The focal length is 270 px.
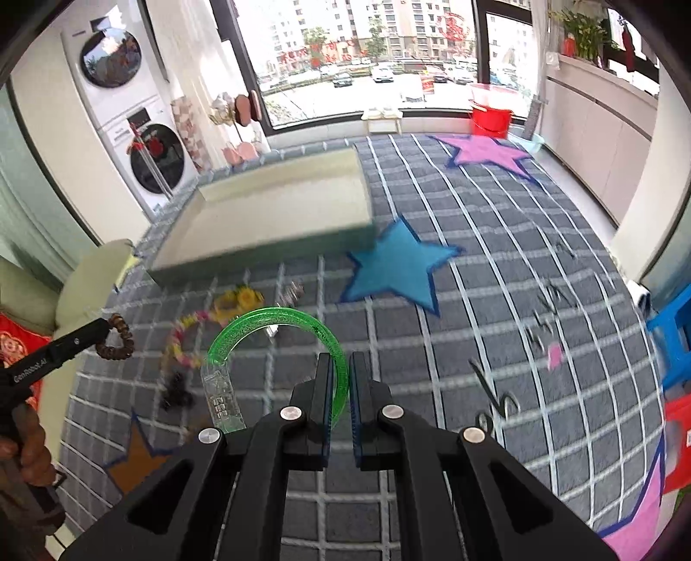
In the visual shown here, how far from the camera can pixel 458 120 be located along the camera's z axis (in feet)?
5.018

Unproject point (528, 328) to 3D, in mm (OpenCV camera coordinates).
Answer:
(163, 29, 184)

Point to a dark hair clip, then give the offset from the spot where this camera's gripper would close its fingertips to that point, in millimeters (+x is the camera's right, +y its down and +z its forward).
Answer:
(175, 393), offset (-154, 56, 74)

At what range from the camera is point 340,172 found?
14.82 inches

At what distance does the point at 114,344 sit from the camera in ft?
0.506

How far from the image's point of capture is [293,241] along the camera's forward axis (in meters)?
0.255

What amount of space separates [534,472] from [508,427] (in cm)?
4.5

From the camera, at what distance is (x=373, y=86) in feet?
4.952

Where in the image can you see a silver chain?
[292,296]

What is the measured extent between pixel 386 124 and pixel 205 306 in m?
1.843

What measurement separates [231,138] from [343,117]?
863 mm

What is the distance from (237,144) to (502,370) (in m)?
2.092

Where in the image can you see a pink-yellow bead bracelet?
(186, 341)

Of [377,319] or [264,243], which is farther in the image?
[264,243]

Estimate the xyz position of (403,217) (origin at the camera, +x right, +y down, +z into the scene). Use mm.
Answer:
(75, -89, 292)

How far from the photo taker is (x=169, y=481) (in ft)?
0.140

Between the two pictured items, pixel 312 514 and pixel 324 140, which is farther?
pixel 324 140

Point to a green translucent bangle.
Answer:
(277,316)

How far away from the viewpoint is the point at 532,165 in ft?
1.097

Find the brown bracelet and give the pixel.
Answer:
(121, 343)

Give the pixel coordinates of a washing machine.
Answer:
(151, 156)

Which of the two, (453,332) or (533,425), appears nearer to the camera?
(533,425)

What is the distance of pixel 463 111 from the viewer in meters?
1.471
